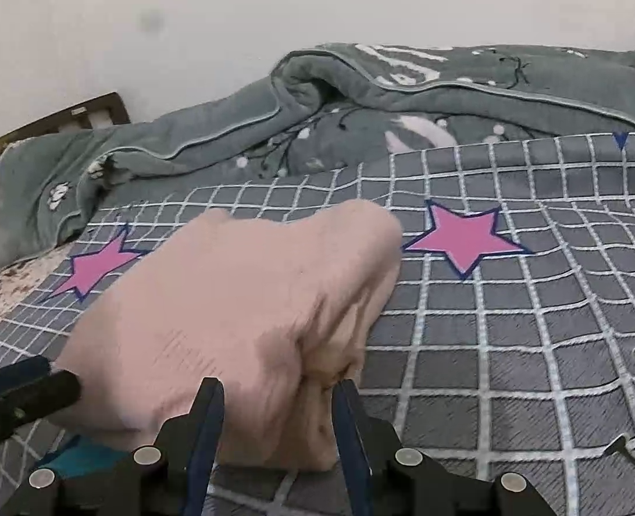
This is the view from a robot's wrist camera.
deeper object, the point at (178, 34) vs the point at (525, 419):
The point at (178, 34).
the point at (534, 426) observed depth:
0.134 m.
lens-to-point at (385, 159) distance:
0.452 m.
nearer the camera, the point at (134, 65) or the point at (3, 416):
The point at (3, 416).
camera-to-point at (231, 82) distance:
0.934 m.
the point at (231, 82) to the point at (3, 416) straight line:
1.024 m.
